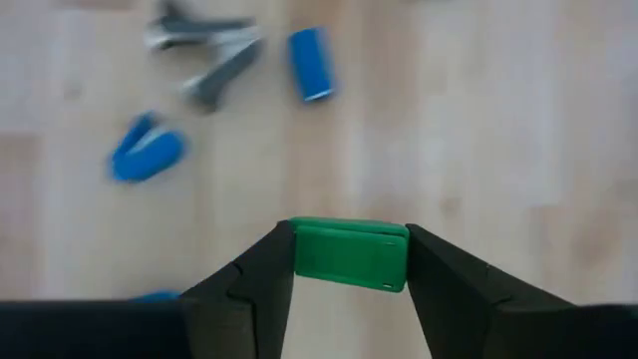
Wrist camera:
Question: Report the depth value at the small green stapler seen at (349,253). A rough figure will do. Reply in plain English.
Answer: Around 9 cm.

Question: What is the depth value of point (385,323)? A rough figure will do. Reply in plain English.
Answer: It's roughly 19 cm from the lens.

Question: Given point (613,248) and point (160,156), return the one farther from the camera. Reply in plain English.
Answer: Farther: point (613,248)

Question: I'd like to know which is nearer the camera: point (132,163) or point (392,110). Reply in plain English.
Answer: Point (132,163) is in front.

